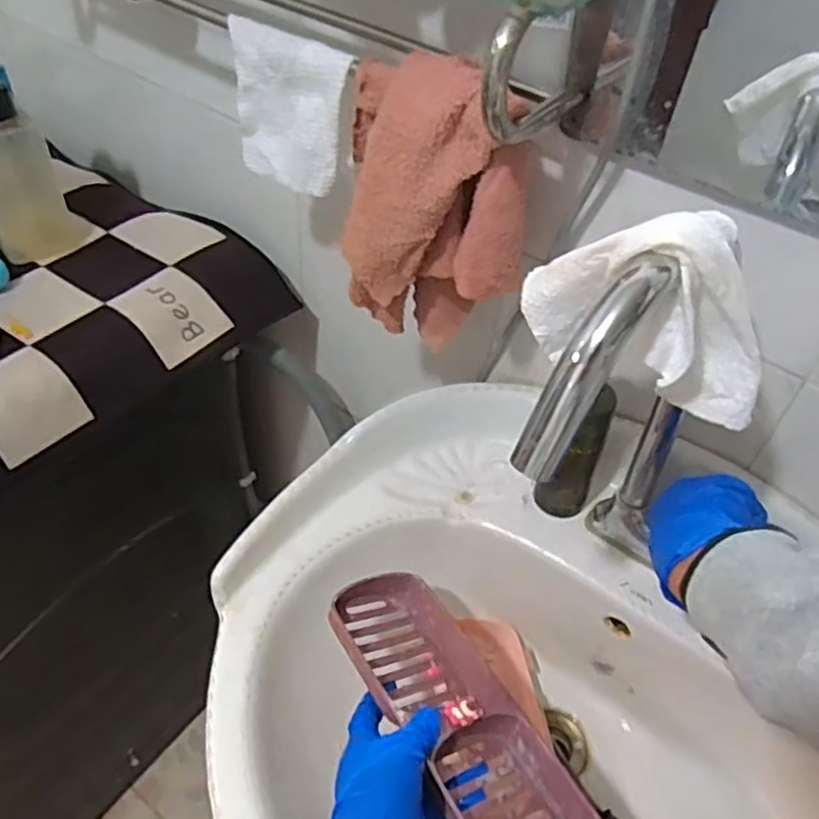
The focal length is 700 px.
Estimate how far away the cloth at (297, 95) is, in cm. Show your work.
Edge pixels: (289, 33), (290, 189)
Physical size: about 12.0 cm
Apparent size = sqrt((290 - 289)^2 + (189 - 33)^2) = 156 px
Depth = focal length * physical size / apparent size = 700 * 12.0 / 156 = 53.8 cm
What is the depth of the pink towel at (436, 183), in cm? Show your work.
Edge pixels: (455, 56), (430, 348)
Physical size: about 21.4 cm
Apparent size = sqrt((455 - 430)^2 + (348 - 56)^2) = 293 px
Depth = focal length * physical size / apparent size = 700 * 21.4 / 293 = 51.1 cm
